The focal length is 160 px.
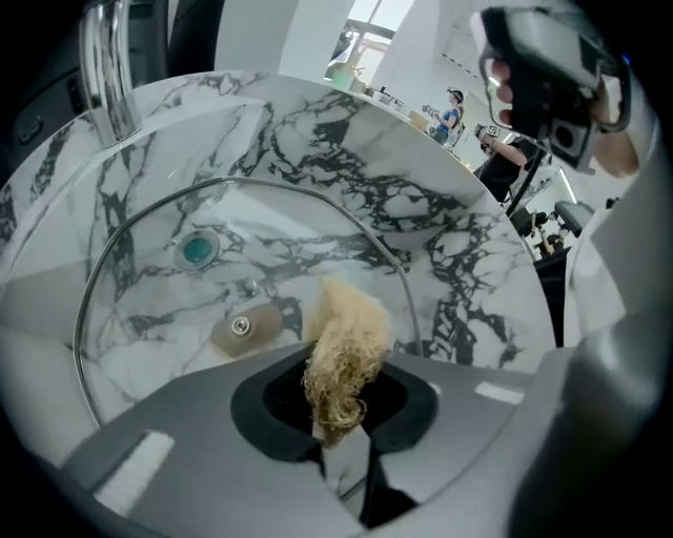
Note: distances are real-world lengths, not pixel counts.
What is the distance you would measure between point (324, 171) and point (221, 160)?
152 mm

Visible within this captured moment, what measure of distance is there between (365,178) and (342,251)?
11.6cm

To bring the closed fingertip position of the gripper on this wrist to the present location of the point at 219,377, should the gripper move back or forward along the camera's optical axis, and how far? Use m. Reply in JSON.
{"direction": "back", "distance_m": 0.054}

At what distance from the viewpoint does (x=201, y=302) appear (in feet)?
0.453

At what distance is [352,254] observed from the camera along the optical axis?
0.758ft

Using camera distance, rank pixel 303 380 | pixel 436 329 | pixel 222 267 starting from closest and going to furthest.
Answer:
1. pixel 303 380
2. pixel 436 329
3. pixel 222 267

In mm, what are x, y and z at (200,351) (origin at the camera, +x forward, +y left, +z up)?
(116, 128, -83)

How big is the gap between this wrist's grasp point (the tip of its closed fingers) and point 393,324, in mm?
114

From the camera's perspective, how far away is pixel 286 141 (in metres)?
0.212

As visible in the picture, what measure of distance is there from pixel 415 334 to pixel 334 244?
0.159 m

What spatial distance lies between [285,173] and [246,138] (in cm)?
9.6

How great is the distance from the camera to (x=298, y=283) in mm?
184

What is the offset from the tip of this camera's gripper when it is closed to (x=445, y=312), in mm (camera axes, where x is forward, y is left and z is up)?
(27, -106, 7)

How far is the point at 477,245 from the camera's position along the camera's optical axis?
134mm

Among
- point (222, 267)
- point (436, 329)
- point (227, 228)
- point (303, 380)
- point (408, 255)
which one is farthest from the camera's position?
point (408, 255)

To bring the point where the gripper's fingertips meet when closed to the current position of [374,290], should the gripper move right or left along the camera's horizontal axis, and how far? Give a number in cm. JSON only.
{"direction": "right", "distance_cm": 5.0}

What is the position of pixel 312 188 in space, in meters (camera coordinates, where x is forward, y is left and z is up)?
(0.263, 0.035, 0.138)

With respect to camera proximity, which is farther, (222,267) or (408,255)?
(408,255)

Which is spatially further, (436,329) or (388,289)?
(388,289)

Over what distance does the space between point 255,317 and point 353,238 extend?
7.19 inches

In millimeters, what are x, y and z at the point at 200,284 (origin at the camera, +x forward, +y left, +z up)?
(146, 146, -20)

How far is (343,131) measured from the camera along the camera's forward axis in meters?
0.175

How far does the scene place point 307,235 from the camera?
0.730ft

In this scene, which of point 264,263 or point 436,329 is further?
point 264,263

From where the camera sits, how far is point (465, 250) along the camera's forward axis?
15.1cm

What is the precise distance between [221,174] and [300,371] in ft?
0.824

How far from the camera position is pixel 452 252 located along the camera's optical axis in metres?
0.170
